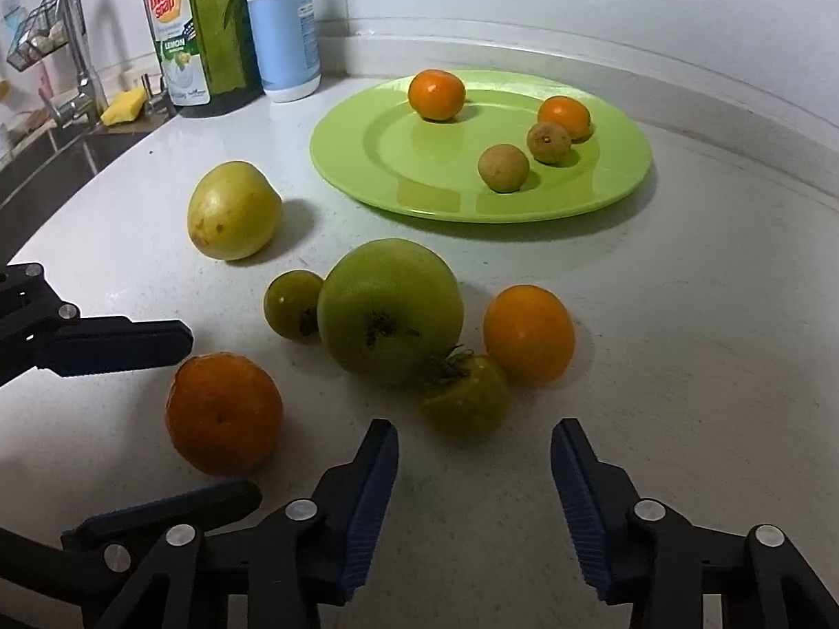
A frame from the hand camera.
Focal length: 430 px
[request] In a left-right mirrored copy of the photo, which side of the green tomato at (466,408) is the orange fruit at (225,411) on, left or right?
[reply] right
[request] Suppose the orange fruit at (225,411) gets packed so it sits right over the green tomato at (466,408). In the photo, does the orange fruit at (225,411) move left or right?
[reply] right
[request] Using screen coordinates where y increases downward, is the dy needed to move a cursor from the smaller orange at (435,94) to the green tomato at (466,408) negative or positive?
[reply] positive
